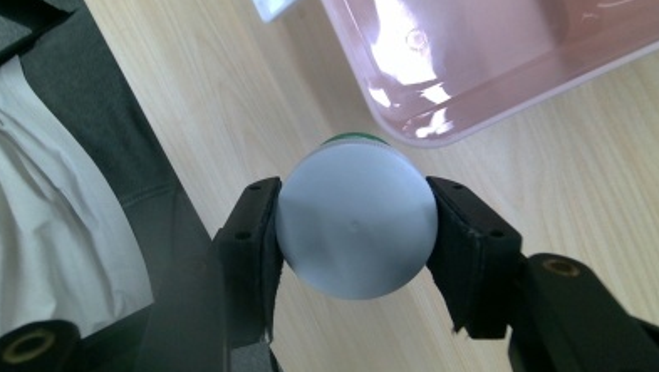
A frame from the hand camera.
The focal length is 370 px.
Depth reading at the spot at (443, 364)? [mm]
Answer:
319 millimeters
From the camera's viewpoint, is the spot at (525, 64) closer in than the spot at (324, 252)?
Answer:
nope
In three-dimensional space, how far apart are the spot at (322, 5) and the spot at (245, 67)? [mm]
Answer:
74 millimeters
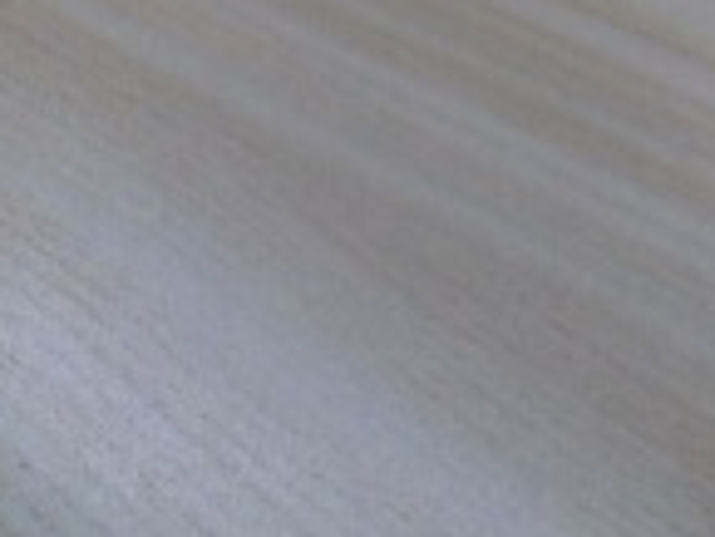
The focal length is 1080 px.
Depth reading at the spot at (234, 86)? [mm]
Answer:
119 millimeters
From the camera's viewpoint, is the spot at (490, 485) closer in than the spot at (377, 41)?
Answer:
yep
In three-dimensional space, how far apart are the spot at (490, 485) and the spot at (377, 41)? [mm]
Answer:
52 millimeters
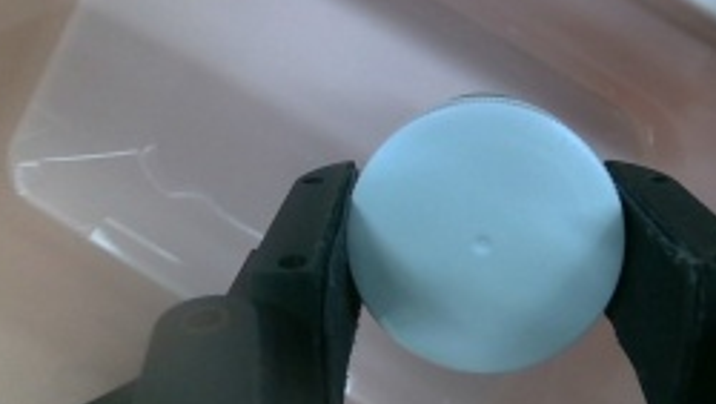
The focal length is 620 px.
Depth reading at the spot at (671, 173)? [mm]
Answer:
199 millimeters
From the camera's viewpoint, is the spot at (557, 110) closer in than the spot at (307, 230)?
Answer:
nope
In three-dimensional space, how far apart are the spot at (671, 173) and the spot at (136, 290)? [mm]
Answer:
195 millimeters
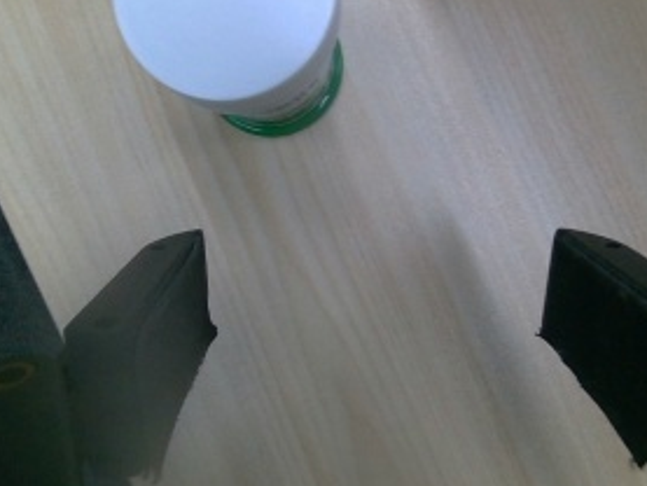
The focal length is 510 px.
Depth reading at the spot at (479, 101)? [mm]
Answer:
141 millimeters
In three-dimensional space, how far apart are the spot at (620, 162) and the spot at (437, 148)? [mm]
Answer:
51 millimeters
